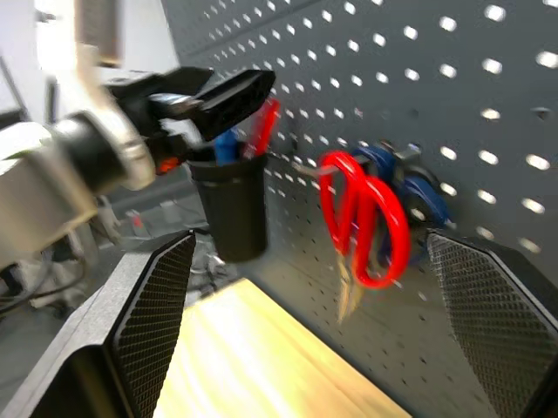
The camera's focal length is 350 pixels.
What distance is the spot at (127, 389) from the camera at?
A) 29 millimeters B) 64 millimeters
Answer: B) 64 millimeters
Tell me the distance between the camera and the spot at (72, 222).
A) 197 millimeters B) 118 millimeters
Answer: A) 197 millimeters
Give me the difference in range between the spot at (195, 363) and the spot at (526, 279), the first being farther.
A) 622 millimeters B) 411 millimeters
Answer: B) 411 millimeters
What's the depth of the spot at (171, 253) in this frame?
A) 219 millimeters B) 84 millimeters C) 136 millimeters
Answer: B) 84 millimeters
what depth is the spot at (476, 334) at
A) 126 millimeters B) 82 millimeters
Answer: B) 82 millimeters
